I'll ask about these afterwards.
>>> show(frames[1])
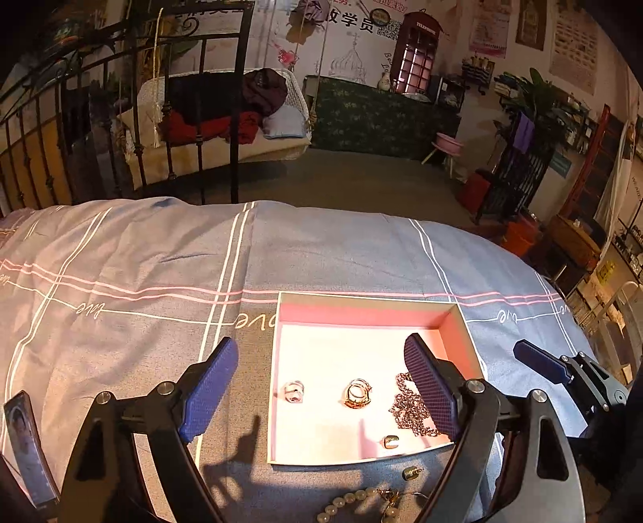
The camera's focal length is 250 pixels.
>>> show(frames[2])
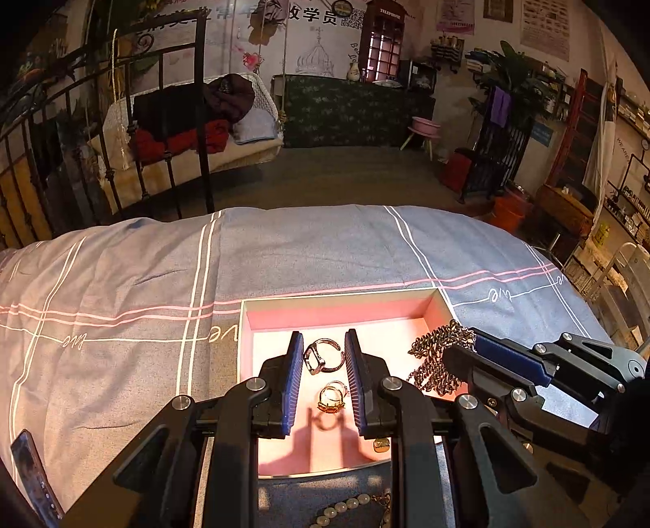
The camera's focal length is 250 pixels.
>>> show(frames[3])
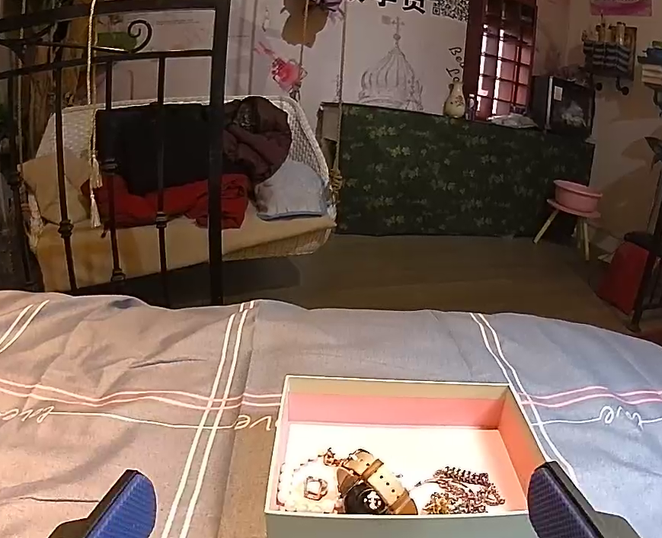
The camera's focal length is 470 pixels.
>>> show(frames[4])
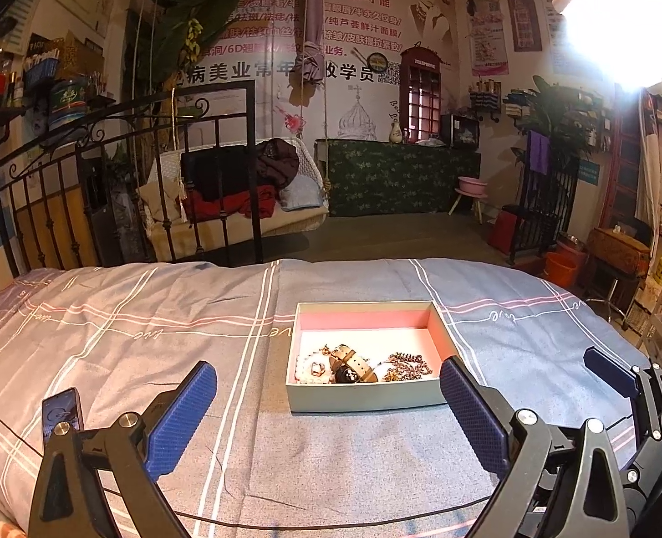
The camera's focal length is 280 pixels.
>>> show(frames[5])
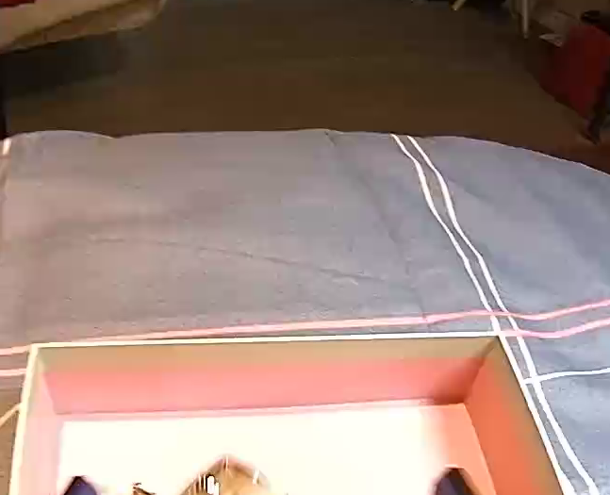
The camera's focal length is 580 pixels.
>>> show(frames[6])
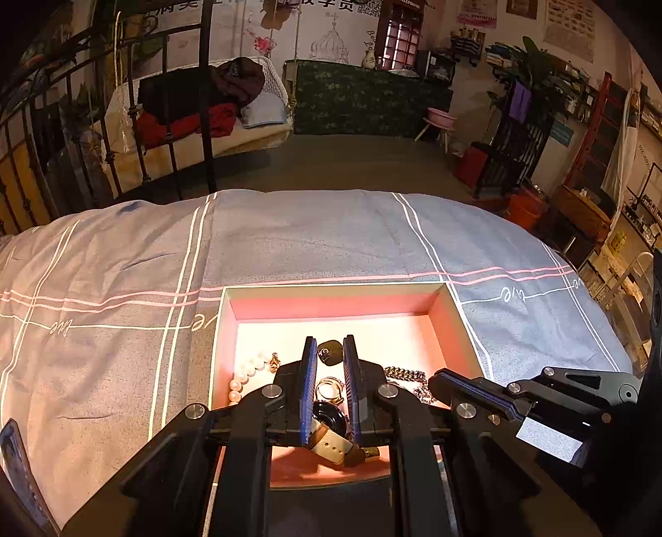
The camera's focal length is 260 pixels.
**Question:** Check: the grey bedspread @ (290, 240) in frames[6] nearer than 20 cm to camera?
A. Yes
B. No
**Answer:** B. No

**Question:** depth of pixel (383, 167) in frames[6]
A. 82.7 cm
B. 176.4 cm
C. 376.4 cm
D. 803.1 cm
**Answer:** B. 176.4 cm

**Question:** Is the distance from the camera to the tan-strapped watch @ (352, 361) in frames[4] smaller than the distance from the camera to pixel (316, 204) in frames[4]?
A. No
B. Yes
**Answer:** B. Yes

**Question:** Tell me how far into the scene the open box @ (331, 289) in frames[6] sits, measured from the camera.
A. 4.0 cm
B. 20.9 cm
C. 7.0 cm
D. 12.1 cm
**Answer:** B. 20.9 cm

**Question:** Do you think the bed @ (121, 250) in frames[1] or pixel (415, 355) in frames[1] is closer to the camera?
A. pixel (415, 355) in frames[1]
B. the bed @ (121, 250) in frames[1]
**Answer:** A. pixel (415, 355) in frames[1]

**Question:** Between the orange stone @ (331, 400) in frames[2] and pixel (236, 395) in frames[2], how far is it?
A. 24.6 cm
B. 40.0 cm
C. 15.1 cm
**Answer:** C. 15.1 cm

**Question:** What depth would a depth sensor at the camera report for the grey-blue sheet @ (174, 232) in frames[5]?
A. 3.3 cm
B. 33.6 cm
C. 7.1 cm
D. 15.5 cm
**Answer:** B. 33.6 cm

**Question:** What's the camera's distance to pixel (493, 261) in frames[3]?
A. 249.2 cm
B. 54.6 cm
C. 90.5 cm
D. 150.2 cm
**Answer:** A. 249.2 cm

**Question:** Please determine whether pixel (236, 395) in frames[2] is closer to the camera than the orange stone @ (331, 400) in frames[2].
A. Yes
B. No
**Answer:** A. Yes

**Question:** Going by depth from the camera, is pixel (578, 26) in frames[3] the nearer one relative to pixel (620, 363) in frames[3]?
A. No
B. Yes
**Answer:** A. No

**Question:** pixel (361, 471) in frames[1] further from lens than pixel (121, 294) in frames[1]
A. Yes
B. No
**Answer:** B. No

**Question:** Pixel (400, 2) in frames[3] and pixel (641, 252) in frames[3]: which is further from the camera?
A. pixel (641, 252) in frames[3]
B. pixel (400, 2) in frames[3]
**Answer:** B. pixel (400, 2) in frames[3]

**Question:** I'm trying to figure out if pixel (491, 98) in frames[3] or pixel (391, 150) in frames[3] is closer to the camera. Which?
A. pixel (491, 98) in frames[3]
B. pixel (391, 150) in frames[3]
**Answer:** B. pixel (391, 150) in frames[3]

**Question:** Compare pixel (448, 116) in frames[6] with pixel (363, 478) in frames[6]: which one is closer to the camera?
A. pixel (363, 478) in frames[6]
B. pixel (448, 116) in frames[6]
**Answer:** A. pixel (363, 478) in frames[6]

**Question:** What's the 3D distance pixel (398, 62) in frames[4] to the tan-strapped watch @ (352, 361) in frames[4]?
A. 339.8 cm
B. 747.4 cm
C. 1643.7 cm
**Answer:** A. 339.8 cm

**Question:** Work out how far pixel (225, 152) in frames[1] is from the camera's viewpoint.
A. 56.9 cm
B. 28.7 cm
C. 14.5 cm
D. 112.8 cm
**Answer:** D. 112.8 cm

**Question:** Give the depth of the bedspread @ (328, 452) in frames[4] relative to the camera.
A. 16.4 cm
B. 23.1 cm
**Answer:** B. 23.1 cm

